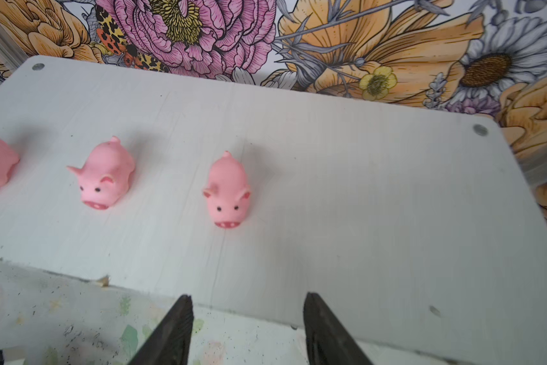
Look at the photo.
**Question:** From the jaws, how far left or right is the screw at (479, 128)? In mm, please.
**Answer:** Something like 223 mm to the right.

**Question:** The small pink soft-plastic pig at (228, 190) left of the gripper?
**Answer:** Yes.

**Question:** How far does the hand have to reach forward to get level with the screw at (479, 128)? In mm, please.
**Answer:** I'd say 143 mm.

**Question:** How much does the wrist need to advance for the fingertips to be even with the small pink soft-plastic pig at (228, 190)? In mm, please.
**Answer:** Looks like 65 mm.

**Question:** Please tell me how far I should go up or down in the tool frame to center on the small pink soft-plastic pig at (228, 190). In mm, please.
**Answer:** You need 18 mm up.

